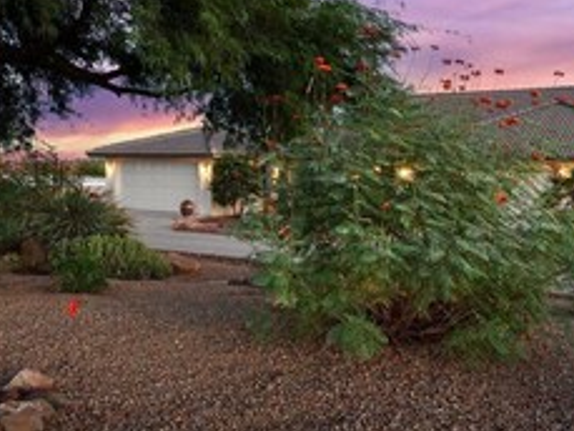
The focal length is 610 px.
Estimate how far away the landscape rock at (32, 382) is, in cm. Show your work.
Edge pixels: (3, 386), (55, 386)
Real size ~ 26.0 cm
Size in the image = 55 - 3 = 52 px
Distance from the camera = focal length * real size / size in the image = 610 * 26.0 / 52 = 305.0 cm
